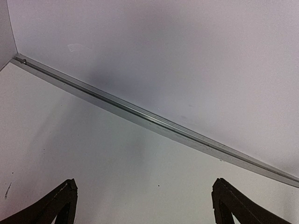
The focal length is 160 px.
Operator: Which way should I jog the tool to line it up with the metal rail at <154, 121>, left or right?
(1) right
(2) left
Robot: 1
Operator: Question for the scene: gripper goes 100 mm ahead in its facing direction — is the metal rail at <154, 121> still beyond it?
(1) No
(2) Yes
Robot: 2
